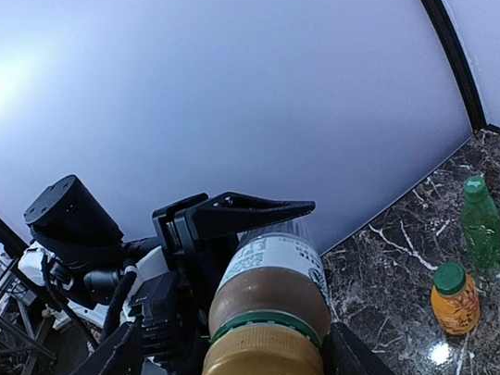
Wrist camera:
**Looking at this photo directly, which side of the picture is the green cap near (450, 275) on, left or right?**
right

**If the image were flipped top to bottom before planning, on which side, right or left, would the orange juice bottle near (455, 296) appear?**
right

